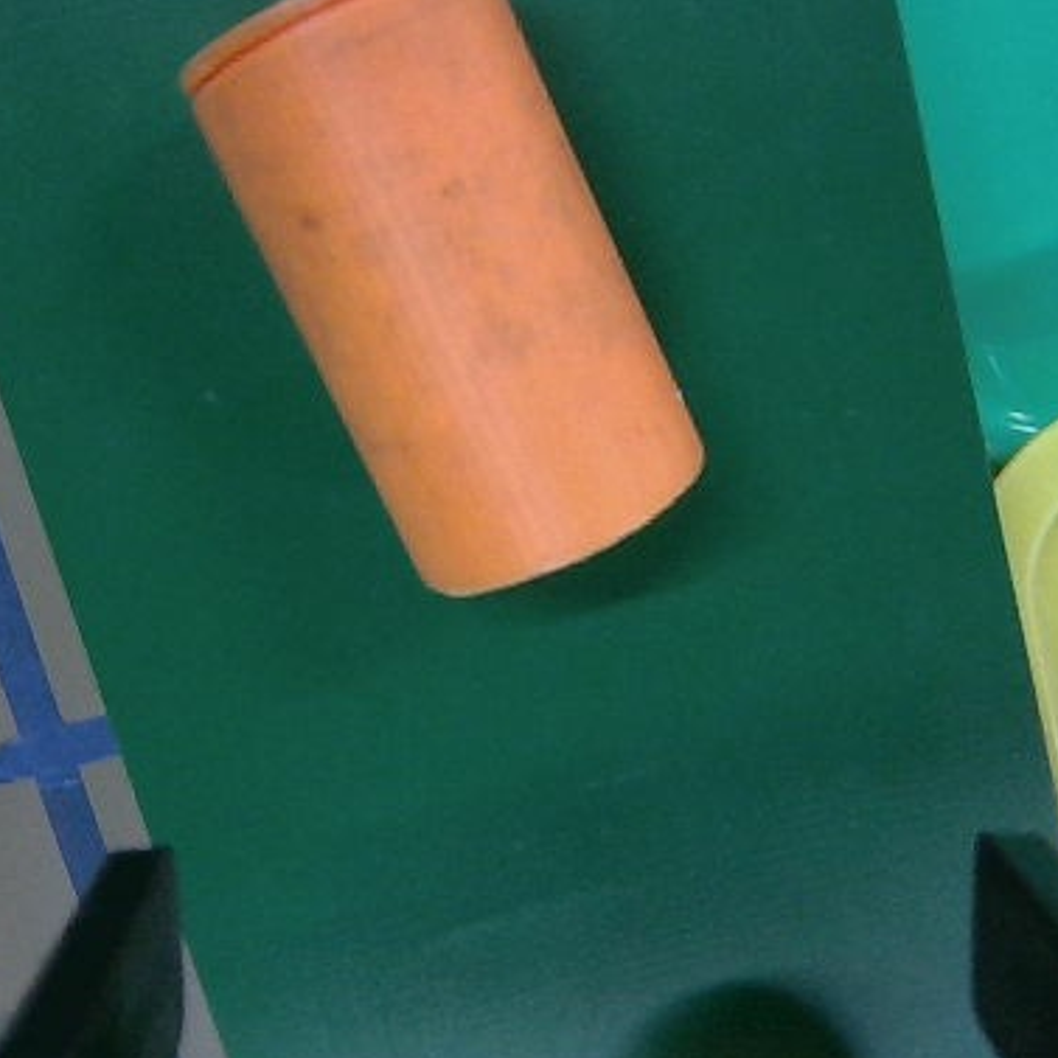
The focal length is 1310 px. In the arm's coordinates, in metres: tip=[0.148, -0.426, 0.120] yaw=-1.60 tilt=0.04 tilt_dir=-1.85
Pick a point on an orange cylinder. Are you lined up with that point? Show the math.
Orange cylinder: at (444, 265)
Where the gripper would land: (531, 709)
Gap right in the picture ≈ -0.013 m
Gap up in the picture ≈ 0.074 m
Picture right, in the arm's axes = (cos(yaw), sin(yaw)) = (cos(-1.60), sin(-1.60)) = (-0.029, -1.000)
Picture up, in the arm's axes = (-sin(yaw), cos(yaw)) = (1.000, -0.029)
Move = gap right · picture right + gap up · picture up = -0.013 · (-0.029, -1.000) + 0.074 · (1.000, -0.029) = (0.074, 0.011) m
New position = tip + move = (0.148, -0.426) + (0.074, 0.011) = (0.222, -0.415) m
Length of the move = √(0.074² + 0.011²) = 0.075 m
Lined up (within 0.02 m)? 0.075 ≥ 0.02, so no
